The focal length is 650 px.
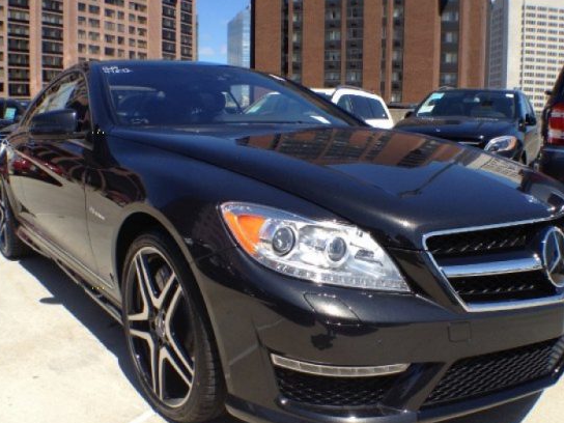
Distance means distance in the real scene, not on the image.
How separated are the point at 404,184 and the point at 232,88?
5.47ft

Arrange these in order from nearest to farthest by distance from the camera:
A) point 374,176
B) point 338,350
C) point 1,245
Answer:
point 338,350 → point 374,176 → point 1,245

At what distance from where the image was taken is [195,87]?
3692 mm

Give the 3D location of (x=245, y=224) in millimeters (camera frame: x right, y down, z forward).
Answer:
(-125, 44, 2227)

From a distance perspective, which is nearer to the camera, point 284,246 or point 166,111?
point 284,246

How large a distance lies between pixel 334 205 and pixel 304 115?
5.39 ft

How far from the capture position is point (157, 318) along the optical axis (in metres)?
2.70

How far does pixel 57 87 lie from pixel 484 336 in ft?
11.8

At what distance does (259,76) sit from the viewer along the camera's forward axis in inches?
165

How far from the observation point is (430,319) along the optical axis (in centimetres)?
205

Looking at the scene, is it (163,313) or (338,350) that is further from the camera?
(163,313)

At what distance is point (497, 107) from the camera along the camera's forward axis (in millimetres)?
8631

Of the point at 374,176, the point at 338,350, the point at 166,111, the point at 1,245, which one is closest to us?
the point at 338,350

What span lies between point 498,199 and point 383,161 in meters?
0.51

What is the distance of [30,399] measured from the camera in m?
2.95

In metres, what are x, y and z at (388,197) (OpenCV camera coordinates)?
(0.37, -0.05, 2.27)

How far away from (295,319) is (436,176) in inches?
36.0

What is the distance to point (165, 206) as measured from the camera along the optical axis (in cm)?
254

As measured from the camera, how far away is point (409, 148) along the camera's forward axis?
9.91 feet

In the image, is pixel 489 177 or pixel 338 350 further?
pixel 489 177

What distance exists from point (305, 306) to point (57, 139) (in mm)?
2354

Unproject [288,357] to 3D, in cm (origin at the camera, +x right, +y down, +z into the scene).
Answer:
(2, 47, 208)

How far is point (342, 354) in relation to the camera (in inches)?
79.7
